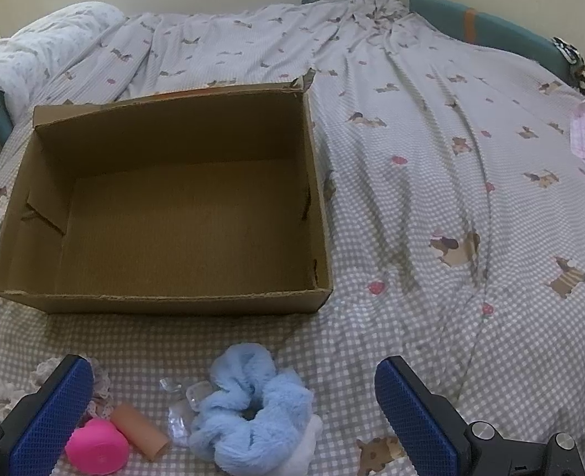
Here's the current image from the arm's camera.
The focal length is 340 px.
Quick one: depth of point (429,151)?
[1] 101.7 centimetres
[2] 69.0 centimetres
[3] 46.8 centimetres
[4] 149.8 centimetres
3
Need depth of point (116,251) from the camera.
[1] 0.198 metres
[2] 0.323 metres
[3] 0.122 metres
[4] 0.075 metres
2
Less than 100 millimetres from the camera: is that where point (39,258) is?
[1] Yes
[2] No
2
